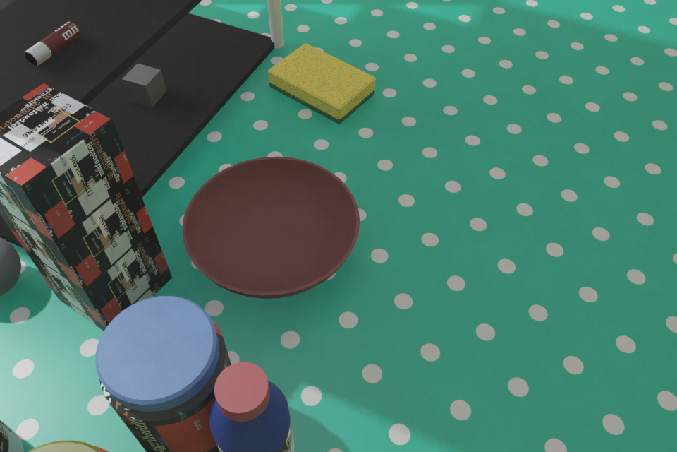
what is the distance from camera to the battery at <52, 44> minus the distance to the bottle at <249, 412>
Report lengths in meters. Answer in JSON. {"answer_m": 0.17}
How far is the bowl at <271, 227> from where the picture was taken in meters? Answer in JSON. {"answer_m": 0.58}
depth from camera for the jar at <163, 372>
Report lengths in meters. Answer in JSON. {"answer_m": 0.36}
Let me know the depth of pixel <187, 268>. Report lengths in meters. Answer in JSON. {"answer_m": 0.55}
Is pixel <300, 303> at less than 0.3 metres from the camera? Answer in JSON. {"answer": false}
What is the direct line distance between the bowl at <271, 227> and the bottle at <249, 412> in meters? Answer in JSON. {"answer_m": 0.27}
